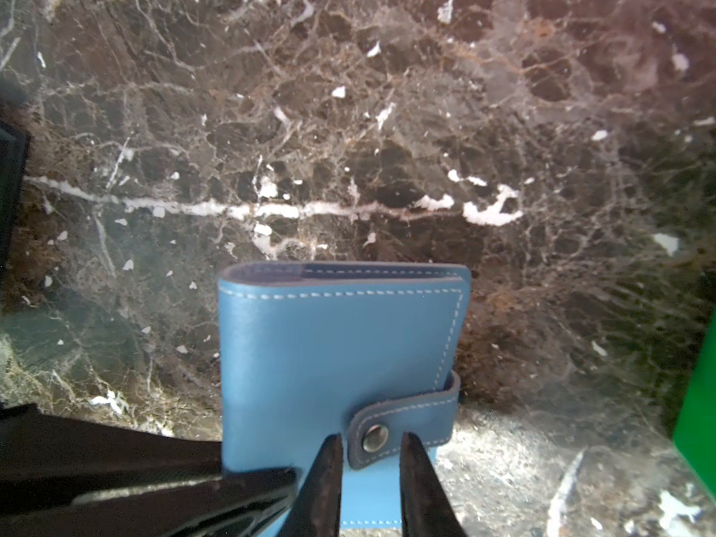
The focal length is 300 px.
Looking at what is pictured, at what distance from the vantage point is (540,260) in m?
0.111

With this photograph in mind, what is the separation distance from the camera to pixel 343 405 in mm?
92

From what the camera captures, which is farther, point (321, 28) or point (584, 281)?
point (321, 28)

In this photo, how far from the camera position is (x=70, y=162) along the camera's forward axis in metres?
0.185

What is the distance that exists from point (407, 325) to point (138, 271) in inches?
6.34

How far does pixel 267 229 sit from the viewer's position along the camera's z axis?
146 millimetres

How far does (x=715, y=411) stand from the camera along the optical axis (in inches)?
3.21

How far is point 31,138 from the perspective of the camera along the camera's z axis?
19.4cm

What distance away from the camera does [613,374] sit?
4.11 inches

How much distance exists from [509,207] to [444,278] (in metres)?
0.046

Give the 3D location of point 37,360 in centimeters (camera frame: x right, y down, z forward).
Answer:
(-21.0, 5.7, 20.3)

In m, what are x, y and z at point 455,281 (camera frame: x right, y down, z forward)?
(0.030, 0.004, 0.090)

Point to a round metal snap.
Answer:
[374, 437]

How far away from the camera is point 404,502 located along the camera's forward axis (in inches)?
3.03

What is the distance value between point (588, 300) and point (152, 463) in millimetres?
152

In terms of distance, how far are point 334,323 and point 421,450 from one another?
0.040 meters

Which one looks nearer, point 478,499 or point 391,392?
point 391,392

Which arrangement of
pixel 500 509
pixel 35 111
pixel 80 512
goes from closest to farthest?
pixel 80 512 < pixel 500 509 < pixel 35 111
